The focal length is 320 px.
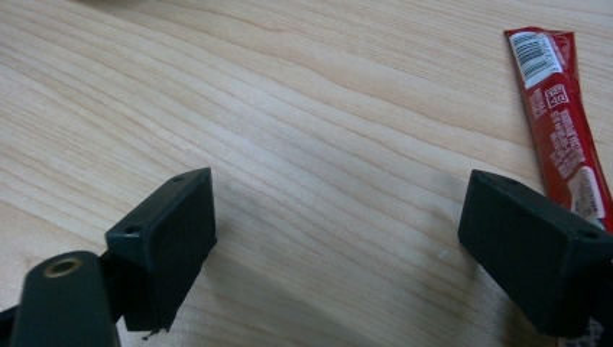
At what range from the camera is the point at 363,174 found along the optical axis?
0.112 meters

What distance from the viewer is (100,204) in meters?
0.107

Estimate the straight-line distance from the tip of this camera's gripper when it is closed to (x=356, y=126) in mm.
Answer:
28

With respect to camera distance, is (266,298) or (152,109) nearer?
(266,298)

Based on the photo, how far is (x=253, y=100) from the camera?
128mm

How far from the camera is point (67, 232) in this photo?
0.337 ft

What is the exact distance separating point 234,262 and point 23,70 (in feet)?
0.430

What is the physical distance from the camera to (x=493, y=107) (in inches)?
4.93

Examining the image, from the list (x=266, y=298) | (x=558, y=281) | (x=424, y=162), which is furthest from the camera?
(x=424, y=162)

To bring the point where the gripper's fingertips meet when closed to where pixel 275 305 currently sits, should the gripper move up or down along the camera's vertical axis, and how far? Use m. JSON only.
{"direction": "down", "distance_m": 0.032}

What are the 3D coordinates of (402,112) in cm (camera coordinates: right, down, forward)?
(3.8, -2.4, 12.5)

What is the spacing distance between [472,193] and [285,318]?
63 millimetres

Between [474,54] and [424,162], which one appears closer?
[424,162]

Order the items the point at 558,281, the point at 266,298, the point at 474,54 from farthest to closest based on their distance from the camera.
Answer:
1. the point at 474,54
2. the point at 266,298
3. the point at 558,281

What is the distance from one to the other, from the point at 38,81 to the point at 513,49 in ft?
0.675

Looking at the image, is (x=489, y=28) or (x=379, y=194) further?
(x=489, y=28)

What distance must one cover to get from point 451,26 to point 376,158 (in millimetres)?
84

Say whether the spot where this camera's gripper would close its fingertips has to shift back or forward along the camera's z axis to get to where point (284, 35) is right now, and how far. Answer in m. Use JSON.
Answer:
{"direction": "forward", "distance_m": 0.034}

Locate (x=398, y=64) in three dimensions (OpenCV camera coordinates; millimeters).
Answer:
(40, -48, 137)

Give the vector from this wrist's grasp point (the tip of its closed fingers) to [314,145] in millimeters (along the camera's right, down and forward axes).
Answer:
(-6, -17, 6)

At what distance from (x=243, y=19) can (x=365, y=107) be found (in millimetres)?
77

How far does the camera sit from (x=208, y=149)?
11.8 centimetres

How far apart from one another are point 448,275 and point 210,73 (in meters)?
0.120

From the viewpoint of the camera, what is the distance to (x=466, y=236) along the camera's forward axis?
9.7cm

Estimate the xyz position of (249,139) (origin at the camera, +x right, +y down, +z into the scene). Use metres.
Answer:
(-0.021, -0.013, 0.119)

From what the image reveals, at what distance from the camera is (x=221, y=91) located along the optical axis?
0.131 metres

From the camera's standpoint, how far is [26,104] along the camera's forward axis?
0.128 m
